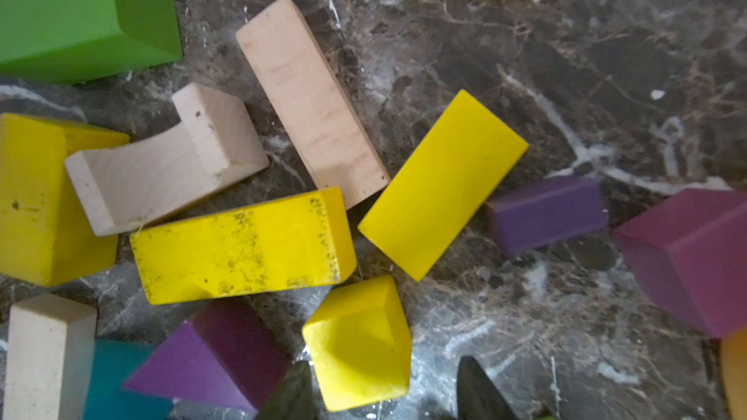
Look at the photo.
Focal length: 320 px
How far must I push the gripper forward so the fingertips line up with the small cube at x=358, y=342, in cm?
1.2 cm

